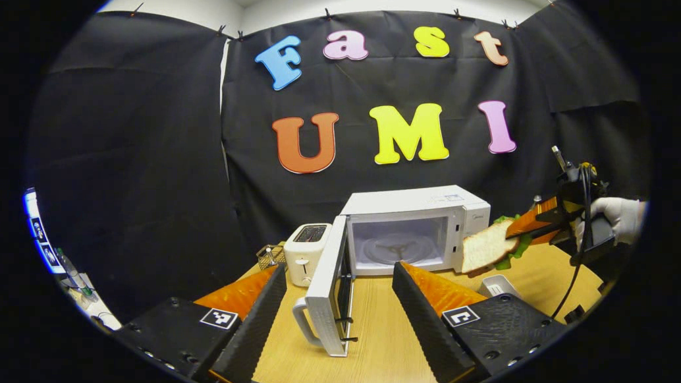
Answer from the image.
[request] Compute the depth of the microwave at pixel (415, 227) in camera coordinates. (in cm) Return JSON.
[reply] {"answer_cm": 69.0}
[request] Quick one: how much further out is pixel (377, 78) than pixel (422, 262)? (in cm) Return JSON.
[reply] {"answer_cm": 26.9}
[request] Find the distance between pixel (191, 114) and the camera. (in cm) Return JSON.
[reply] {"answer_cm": 71.1}
